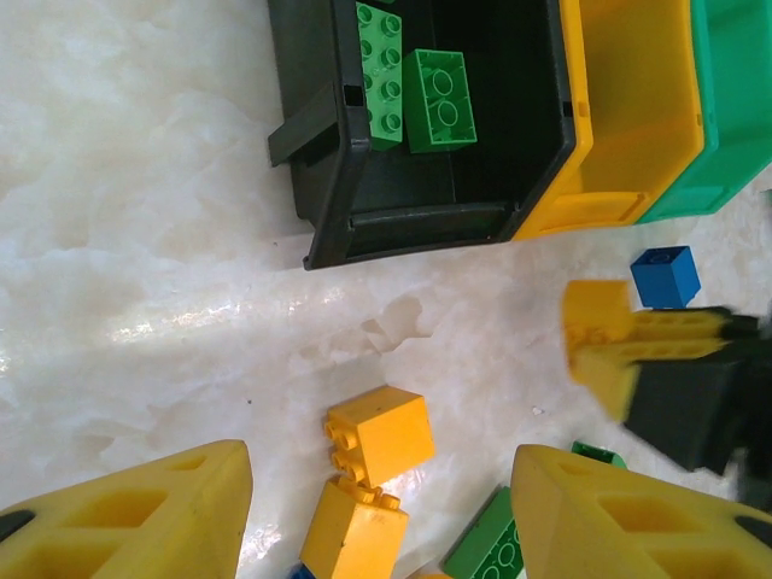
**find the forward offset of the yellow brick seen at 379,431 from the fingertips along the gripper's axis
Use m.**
Something like 0.099 m.

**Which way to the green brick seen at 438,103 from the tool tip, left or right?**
I'd say right.

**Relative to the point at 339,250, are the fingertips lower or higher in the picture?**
The fingertips are lower in the picture.

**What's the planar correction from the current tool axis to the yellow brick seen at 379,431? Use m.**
It's 0.001 m to the left and 0.081 m down.

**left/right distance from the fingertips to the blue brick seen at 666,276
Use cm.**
It's 21.9 cm to the right.

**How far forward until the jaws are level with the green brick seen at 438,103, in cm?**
About 20.1 cm.

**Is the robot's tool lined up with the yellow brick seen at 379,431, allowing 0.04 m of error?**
no

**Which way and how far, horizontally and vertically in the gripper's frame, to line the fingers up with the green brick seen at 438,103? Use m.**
The sideways and vertical offset from the gripper's axis to the green brick seen at 438,103 is 0.030 m to the right and 0.052 m up.

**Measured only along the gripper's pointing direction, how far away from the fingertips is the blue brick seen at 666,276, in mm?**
About 263 mm, forward only.

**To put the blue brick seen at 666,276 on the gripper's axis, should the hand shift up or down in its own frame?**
For pointing at the blue brick seen at 666,276, the required vertical shift in gripper coordinates is down.

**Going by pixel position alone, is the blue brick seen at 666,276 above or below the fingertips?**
In the picture, the blue brick seen at 666,276 is above the fingertips.

